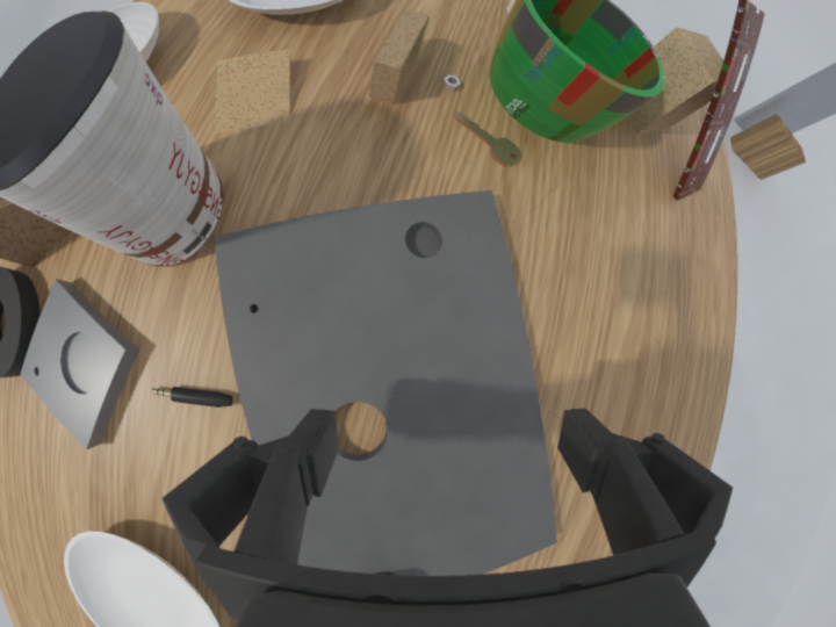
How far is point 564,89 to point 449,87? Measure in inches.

3.0

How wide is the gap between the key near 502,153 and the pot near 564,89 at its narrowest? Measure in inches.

0.8

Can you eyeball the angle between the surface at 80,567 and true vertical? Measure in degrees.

42

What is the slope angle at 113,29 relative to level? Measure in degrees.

45

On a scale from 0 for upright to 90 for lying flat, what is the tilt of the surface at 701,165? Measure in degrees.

34

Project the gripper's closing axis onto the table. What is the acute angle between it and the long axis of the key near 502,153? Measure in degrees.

37

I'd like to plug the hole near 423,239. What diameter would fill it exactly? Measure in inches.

0.8

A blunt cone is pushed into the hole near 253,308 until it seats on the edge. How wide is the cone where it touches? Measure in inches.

0.2

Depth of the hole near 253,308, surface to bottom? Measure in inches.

0.2

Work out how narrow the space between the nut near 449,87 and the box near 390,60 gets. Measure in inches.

0.9

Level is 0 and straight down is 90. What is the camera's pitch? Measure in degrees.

78

